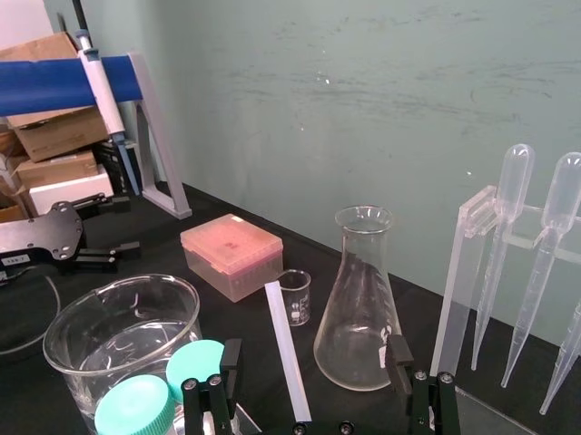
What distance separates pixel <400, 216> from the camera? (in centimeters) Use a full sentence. The range from the camera to pixel <400, 216> is 74.6 cm.
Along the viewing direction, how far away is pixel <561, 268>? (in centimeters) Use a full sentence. The z-distance from the camera to pixel <561, 268> is 54.3 cm.
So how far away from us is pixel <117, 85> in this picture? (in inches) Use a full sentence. Seen from the camera, pixel <117, 85> lies at a depth of 22.3 in.
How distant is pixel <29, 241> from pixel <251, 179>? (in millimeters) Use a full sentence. Between pixel <251, 179> and pixel <29, 241>, the distance is 787 mm.
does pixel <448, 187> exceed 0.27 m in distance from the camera Yes.
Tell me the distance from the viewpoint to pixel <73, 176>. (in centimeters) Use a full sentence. The camera is separated from pixel <73, 176> by 161.7 cm.
